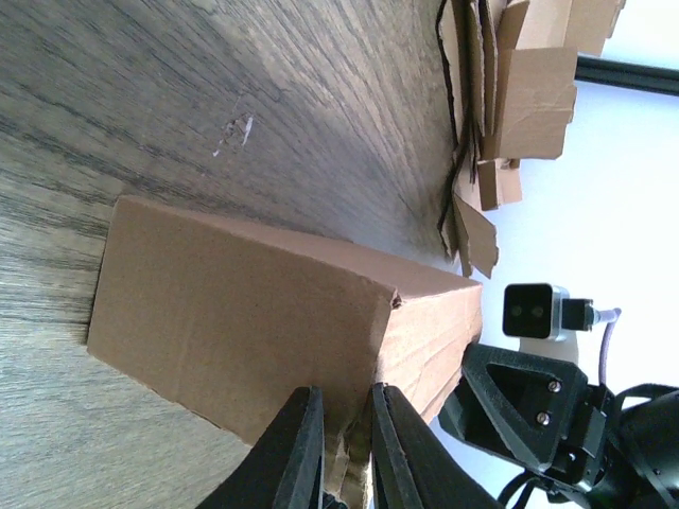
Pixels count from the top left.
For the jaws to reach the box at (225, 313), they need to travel 3.2cm to the left, 1.2cm up and 2.2cm forward.
